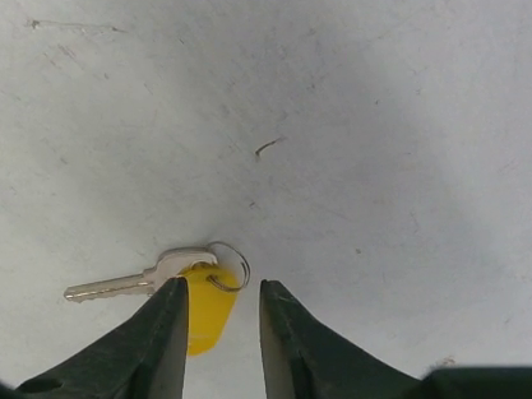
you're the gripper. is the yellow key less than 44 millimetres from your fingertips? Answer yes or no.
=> yes
